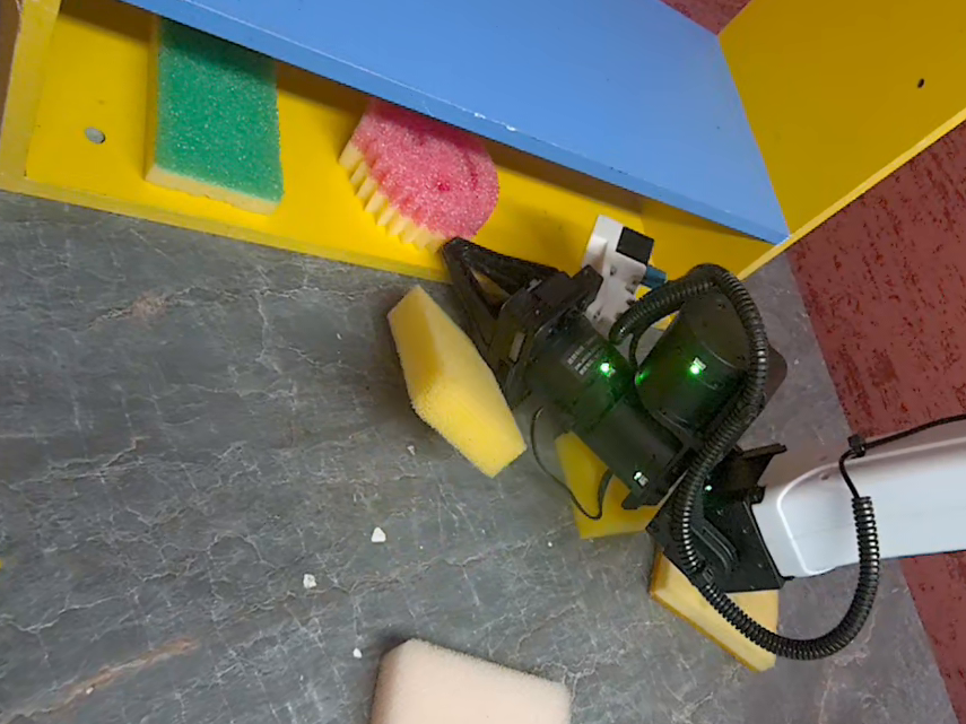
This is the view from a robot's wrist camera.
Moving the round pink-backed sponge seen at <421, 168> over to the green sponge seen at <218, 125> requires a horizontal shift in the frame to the left.
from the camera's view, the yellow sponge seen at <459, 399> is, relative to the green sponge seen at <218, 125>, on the right.
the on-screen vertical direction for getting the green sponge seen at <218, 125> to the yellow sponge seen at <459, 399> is down
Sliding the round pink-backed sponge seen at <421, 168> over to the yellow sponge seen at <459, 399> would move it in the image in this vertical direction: down.
